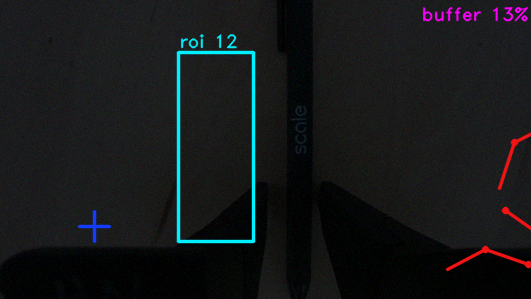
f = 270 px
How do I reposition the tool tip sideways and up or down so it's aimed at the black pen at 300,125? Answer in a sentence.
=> In the wrist camera view, aligning the jaws with the black pen at 300,125 takes a move of 0.001 metres to the right and 0.032 metres up.
